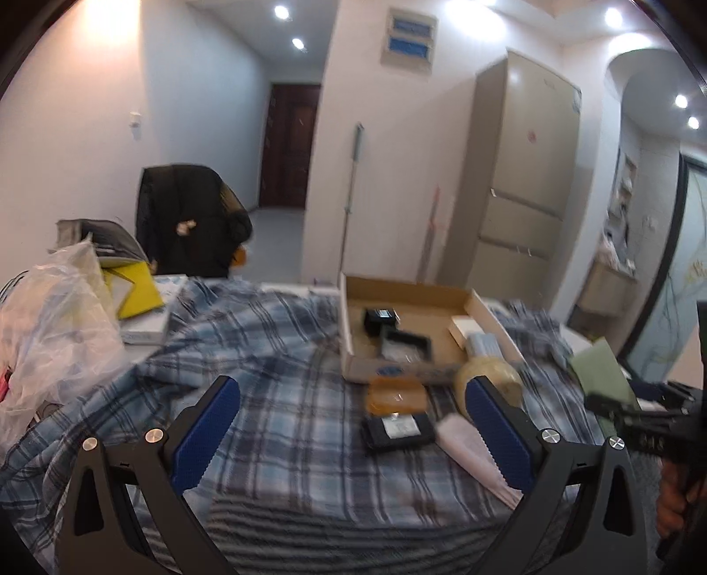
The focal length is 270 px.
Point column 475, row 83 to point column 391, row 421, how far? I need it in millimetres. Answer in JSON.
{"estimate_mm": 1904}
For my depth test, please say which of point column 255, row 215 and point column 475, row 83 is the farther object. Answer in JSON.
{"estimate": "point column 255, row 215"}
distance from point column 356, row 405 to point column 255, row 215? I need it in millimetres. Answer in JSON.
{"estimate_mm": 3880}
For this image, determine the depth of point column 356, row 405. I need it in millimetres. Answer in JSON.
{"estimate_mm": 266}
